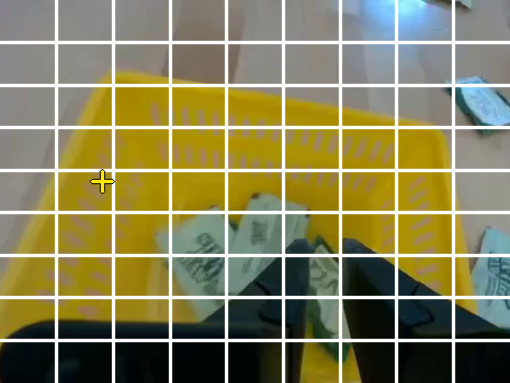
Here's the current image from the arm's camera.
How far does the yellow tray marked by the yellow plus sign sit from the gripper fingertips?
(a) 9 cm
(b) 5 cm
(a) 9 cm

